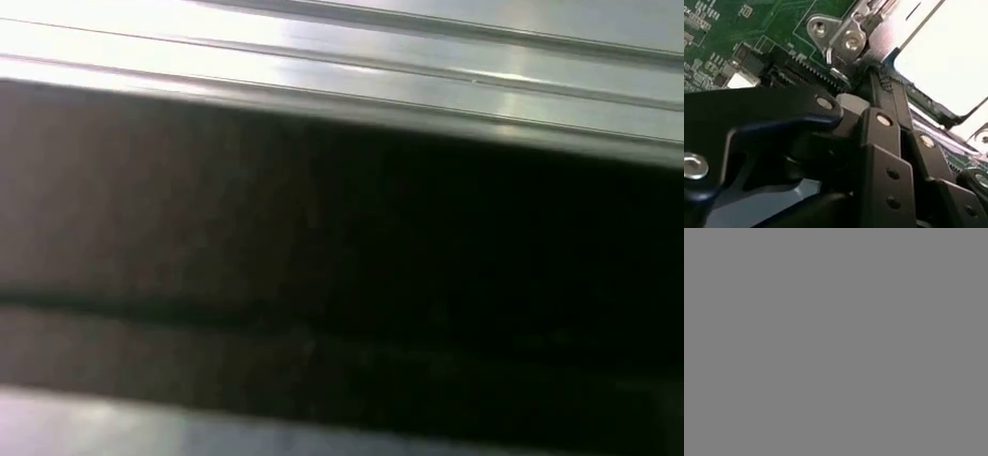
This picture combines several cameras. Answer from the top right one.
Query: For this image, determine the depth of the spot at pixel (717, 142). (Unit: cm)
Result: Somewhere near 8.3 cm.
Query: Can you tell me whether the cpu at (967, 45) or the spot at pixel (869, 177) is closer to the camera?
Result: The spot at pixel (869, 177) is nearer the lens.
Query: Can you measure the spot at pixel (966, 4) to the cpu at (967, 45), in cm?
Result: Straight line: 1.5 cm.
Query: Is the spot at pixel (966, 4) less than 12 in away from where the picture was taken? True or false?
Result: true
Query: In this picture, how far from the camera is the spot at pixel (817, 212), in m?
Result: About 0.083 m from the camera.
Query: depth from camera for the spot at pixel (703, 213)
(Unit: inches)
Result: Approximately 2.9 in.
